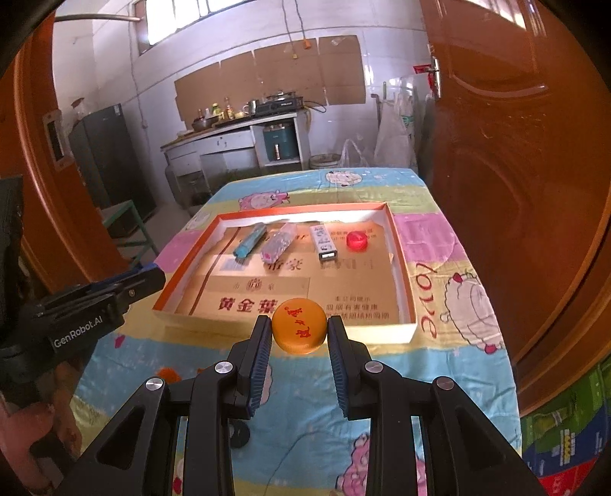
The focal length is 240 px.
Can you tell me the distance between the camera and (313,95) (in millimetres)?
1642

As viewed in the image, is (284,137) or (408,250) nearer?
(408,250)

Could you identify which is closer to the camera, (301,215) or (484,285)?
(301,215)

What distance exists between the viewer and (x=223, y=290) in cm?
29.9

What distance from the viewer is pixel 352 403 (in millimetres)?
66

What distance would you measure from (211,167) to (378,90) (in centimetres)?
158.2

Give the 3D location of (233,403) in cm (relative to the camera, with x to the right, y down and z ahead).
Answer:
(-2.3, 4.7, 6.6)

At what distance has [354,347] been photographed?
3.74 inches

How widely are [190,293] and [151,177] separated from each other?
2.87 meters

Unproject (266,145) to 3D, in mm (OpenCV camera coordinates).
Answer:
(-263, -882, 1637)

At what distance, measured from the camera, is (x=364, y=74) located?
1443 mm

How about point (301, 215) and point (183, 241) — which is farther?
point (183, 241)

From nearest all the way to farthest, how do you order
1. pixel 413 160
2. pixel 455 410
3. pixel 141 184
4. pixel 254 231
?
pixel 455 410 < pixel 254 231 < pixel 413 160 < pixel 141 184

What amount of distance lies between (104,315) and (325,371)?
183 mm

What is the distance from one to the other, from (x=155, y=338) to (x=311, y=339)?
24.8cm

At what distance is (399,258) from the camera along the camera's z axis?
0.867 feet

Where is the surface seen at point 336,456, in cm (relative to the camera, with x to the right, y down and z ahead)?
(2.8, 15.4, 13.7)

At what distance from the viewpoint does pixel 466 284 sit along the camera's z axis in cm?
24.3

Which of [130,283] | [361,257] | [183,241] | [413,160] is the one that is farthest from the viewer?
[413,160]

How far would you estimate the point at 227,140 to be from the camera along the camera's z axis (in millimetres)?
1526

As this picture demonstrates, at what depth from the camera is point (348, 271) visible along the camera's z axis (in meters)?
0.29

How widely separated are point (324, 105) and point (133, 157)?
2157 mm

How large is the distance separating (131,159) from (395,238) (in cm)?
290.4
